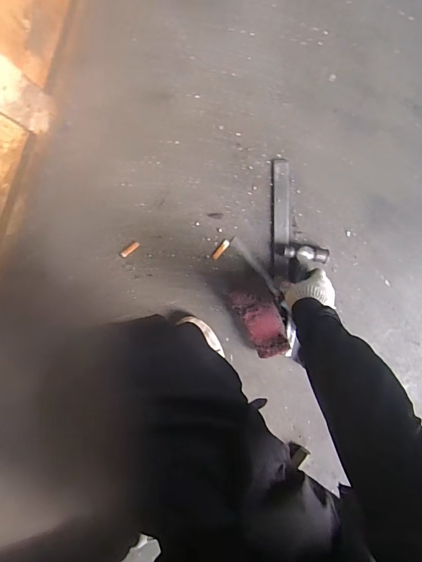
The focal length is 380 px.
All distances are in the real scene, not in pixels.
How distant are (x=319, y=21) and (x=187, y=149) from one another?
33.6 centimetres

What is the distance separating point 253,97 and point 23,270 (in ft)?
1.80

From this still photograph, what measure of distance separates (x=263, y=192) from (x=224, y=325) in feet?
0.91

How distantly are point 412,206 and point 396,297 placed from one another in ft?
0.61

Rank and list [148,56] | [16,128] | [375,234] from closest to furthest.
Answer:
[16,128], [148,56], [375,234]

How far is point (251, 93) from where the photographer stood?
72.3cm

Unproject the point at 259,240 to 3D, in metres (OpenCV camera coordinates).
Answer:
(0.095, -0.080, 0.756)

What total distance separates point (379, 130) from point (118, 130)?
0.50 meters

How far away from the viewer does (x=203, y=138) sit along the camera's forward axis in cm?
73.1

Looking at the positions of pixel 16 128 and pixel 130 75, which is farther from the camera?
pixel 130 75

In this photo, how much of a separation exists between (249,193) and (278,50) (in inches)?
10.50

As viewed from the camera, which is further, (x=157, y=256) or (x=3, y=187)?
(x=157, y=256)

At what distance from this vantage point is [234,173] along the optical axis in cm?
74.3

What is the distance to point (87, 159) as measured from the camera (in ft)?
2.33

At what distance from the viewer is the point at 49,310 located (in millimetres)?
770

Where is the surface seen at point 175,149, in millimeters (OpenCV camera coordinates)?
(-67, -252, 735)

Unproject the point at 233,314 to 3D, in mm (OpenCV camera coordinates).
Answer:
(46, 68, 780)

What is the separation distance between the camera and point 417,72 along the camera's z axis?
723 mm

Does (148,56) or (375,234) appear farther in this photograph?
(375,234)

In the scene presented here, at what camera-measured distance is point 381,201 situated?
754mm

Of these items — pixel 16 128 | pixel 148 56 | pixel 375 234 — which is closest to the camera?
pixel 16 128

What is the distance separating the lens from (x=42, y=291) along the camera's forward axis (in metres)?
0.76

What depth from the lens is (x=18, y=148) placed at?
0.63 m
